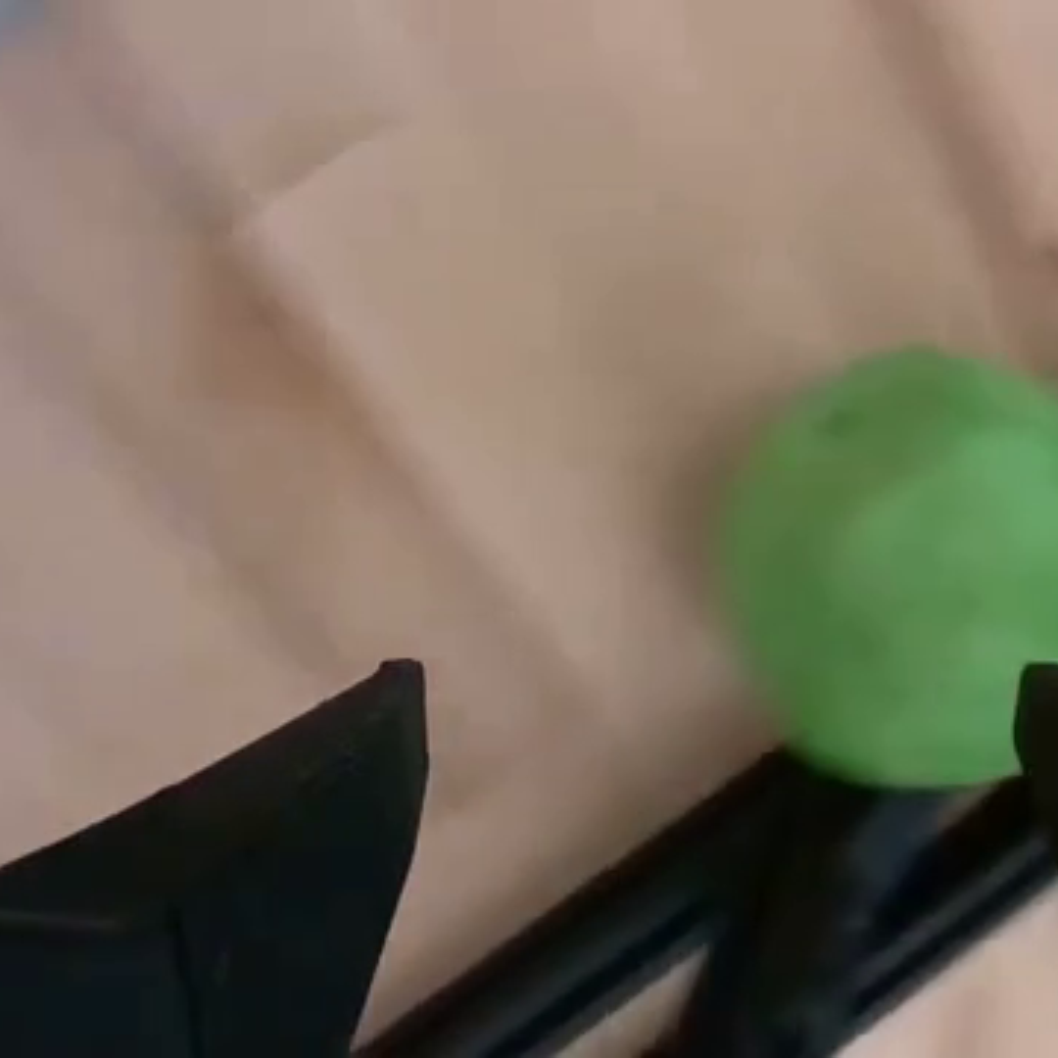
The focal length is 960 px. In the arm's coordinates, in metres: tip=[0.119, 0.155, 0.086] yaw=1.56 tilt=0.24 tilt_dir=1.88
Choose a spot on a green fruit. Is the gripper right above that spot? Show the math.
Green fruit: at (938, 530)
Spot straight below the gripper: (594, 490)
Gap right in the image ≈ 0.047 m
Gap up in the image ≈ 0.006 m (as if seen from straight overhead; perspective puts the point's pixel below the landing spot)
Image right, in the arm's axes = (cos(yaw), sin(yaw)) = (cos(1.56), sin(1.56)) = (0.011, 1.000)
Image up, in the arm's axes = (-sin(yaw), cos(yaw)) = (-1.000, 0.011)
Move = gap right · image right + gap up · image up = 0.047 · (0.011, 1.000) + 0.006 · (-1.000, 0.011) = (-0.005, 0.047) m
Target = tip + move = (0.119, 0.155) + (-0.005, 0.047) = (0.114, 0.202) m
Distance to move = √((-0.005)² + 0.047²) = 0.047 m
Lined up (within 0.02 m)? 0.047 ≥ 0.02, so no
